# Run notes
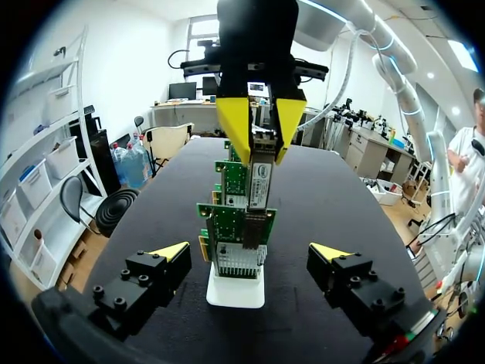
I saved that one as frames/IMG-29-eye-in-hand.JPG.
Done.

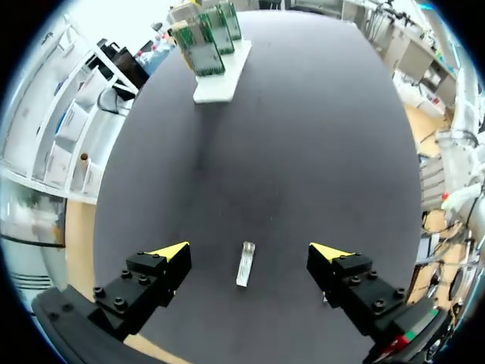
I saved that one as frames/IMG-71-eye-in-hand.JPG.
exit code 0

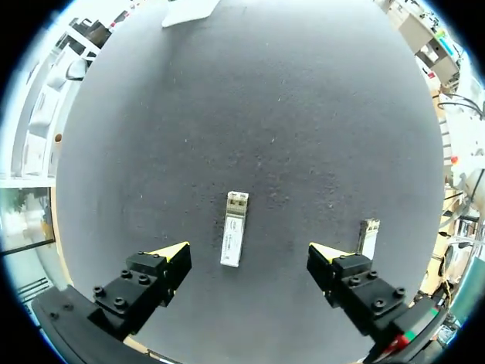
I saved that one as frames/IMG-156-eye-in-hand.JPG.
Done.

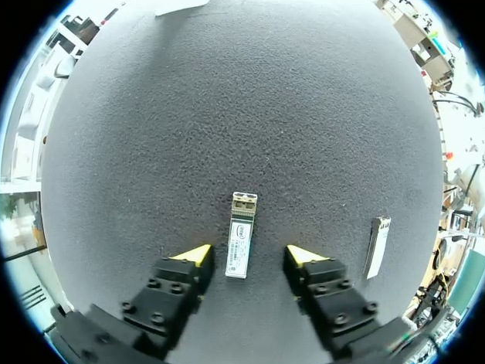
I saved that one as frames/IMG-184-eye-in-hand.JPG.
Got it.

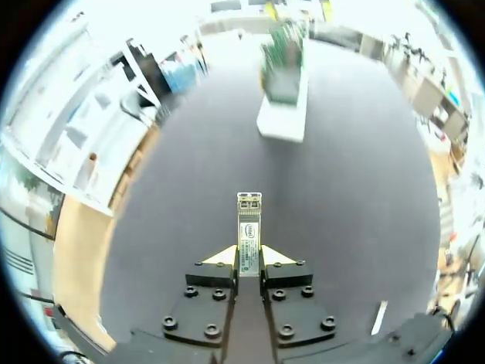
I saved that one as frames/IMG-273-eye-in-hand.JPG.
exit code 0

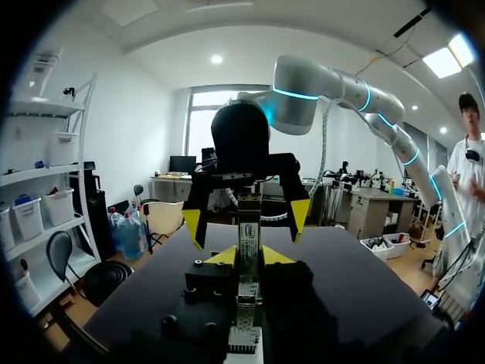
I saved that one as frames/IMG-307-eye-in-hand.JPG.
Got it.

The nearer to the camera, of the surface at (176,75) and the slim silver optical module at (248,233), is the slim silver optical module at (248,233).
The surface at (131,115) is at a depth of 1.91 metres.
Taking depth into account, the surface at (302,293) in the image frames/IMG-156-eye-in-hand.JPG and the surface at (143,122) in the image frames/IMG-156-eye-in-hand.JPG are 0.21 metres apart.
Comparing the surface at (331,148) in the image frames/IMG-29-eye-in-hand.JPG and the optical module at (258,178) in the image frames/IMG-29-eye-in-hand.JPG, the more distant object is the surface at (331,148) in the image frames/IMG-29-eye-in-hand.JPG.
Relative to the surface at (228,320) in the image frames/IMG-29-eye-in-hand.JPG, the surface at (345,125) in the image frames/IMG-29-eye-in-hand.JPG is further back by 1.67 metres.
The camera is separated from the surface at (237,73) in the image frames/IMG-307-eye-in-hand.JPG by 2.41 metres.
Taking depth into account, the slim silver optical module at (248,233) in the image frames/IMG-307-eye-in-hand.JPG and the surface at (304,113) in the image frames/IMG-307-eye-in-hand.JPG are 0.26 metres apart.
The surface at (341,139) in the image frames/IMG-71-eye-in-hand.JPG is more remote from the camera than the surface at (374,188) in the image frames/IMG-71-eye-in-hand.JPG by 0.03 metres.
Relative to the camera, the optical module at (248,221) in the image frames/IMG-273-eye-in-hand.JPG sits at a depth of 0.10 metres.
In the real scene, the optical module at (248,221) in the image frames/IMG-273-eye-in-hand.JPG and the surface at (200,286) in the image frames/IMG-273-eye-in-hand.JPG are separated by 0.05 metres, point to point.
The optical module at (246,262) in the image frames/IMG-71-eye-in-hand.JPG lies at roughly 0.18 metres from the camera.
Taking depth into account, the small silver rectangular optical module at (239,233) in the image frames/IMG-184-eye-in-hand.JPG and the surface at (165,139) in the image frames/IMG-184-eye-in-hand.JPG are 0.08 metres apart.
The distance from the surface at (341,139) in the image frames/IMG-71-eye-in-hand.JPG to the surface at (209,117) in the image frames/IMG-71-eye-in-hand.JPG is 0.22 metres.
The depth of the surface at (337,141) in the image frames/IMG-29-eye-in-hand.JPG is 2.10 metres.
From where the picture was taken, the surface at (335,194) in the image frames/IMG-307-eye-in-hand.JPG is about 2.21 metres away.
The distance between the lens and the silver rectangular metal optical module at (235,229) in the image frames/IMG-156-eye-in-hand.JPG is 0.11 metres.
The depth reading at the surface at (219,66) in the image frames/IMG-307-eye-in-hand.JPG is 2.17 metres.
